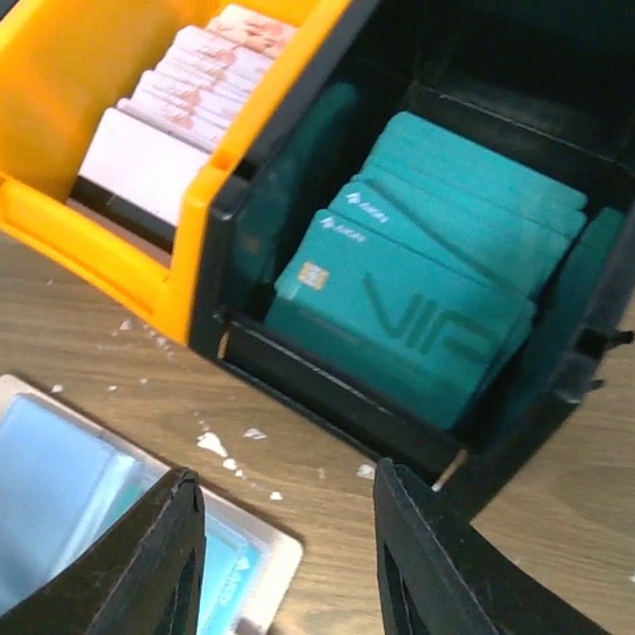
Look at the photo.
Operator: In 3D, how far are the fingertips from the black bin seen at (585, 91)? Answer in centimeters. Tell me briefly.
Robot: Roughly 20.8 cm.
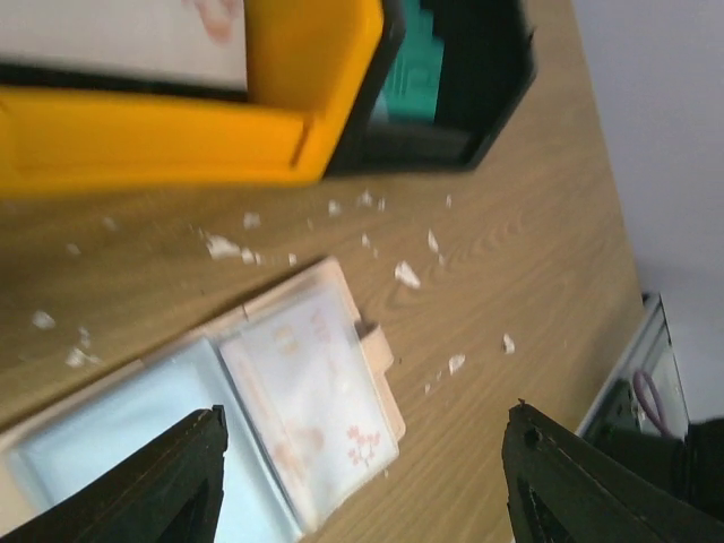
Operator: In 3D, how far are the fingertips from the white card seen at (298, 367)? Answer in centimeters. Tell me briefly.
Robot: Roughly 10.2 cm.
